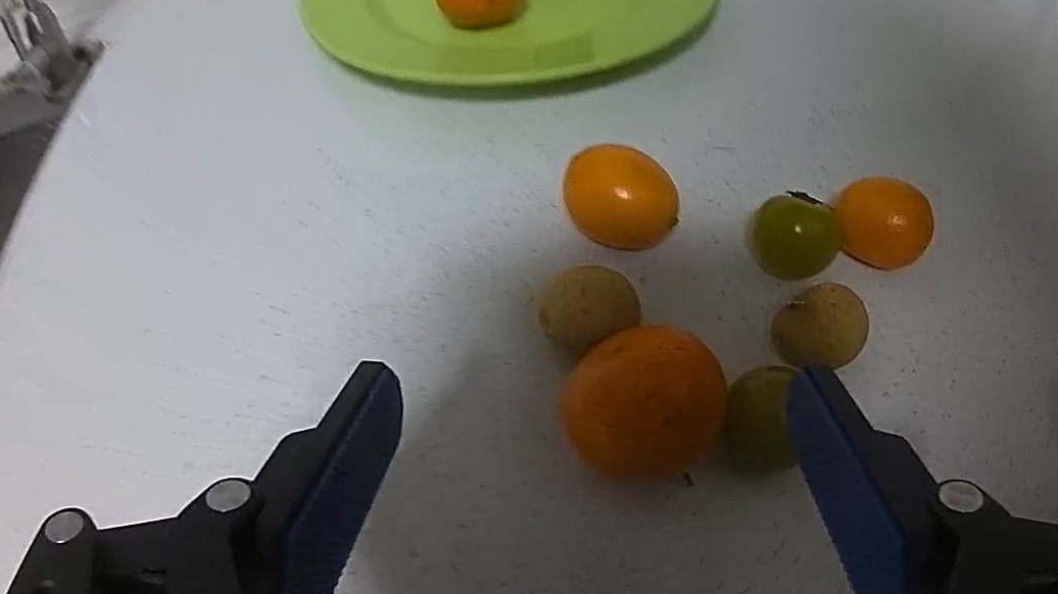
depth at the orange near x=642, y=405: 134 millimetres.
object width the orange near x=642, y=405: 39 millimetres.
